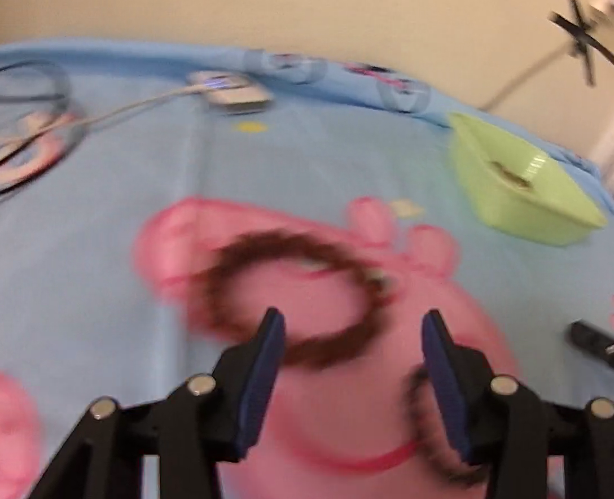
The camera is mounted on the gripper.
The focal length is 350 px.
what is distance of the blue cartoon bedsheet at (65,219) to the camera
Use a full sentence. In camera coordinates, the blue cartoon bedsheet at (65,219) has a depth of 179 mm.
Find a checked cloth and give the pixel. No checked cloth in view, so I can't say.
